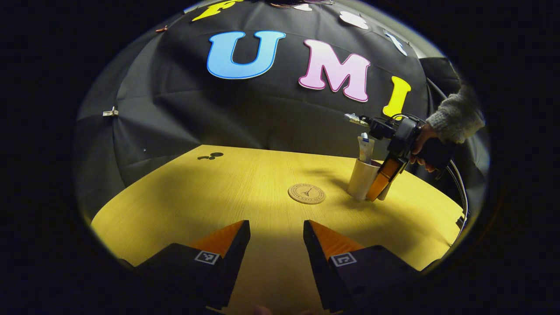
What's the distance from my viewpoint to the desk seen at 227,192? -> Depth: 29 cm.
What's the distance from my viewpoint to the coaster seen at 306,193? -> Depth: 32 cm.
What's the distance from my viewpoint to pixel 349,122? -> Depth: 61 cm.
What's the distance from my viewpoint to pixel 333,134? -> Depth: 65 cm.
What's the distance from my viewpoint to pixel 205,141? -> Depth: 62 cm.
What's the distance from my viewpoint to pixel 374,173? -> Depth: 29 cm.
